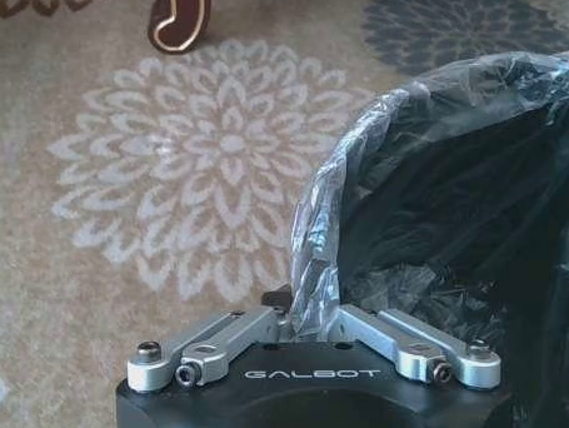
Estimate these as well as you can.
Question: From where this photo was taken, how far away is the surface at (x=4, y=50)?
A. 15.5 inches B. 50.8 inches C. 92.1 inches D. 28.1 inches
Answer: D. 28.1 inches

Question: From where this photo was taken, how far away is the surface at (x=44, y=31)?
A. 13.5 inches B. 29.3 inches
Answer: B. 29.3 inches

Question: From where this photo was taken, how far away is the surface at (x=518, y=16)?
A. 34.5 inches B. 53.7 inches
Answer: A. 34.5 inches

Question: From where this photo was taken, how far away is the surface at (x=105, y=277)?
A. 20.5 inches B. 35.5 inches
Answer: A. 20.5 inches

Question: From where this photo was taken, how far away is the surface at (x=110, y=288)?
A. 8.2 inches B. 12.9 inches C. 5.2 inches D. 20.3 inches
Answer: D. 20.3 inches

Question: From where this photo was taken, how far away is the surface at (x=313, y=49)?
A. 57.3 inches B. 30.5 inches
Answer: B. 30.5 inches

